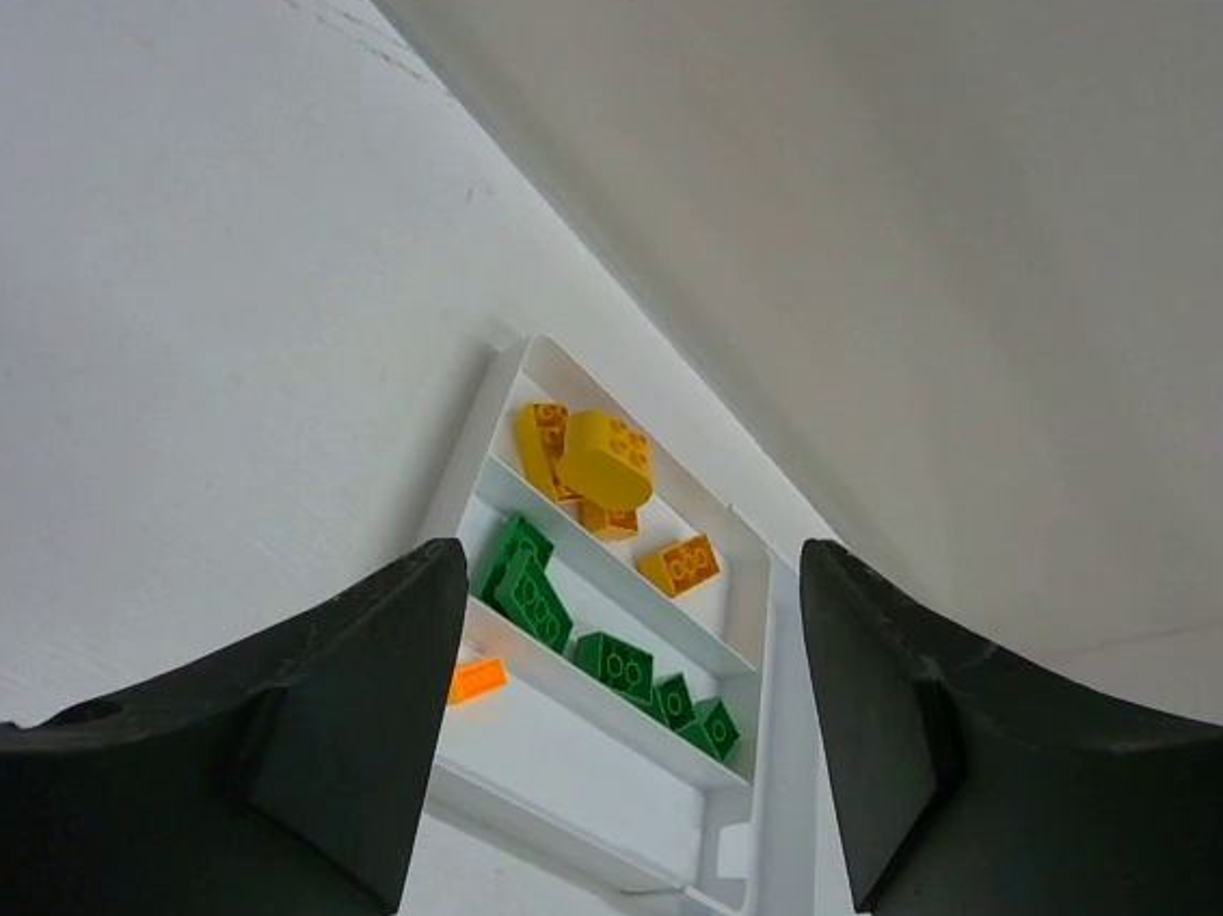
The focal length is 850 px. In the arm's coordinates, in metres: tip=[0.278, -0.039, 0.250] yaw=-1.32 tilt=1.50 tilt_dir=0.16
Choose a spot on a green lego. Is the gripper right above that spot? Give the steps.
Green lego: pixel (526, 597)
Going straight down, the gripper lands at: (79, 768)
Offset right in the image ≈ 0.172 m
Offset up in the image ≈ 0.114 m
Image right, in the arm's axes = (cos(yaw), sin(yaw)) = (cos(-1.32), sin(-1.32)) = (0.248, -0.969)
Image up, in the arm's axes = (-sin(yaw), cos(yaw)) = (0.969, 0.248)
Move = offset right × image right + offset up × image up = 0.172 × (0.248, -0.969) + 0.114 × (0.969, 0.248) = (0.153, -0.138) m
Target = tip + move = (0.278, -0.039) + (0.153, -0.138) = (0.431, -0.177) m
Distance to move = √(0.153² + (-0.138)²) = 0.206 m
Lined up (within 0.02 m)? 0.206 ≥ 0.02, so no
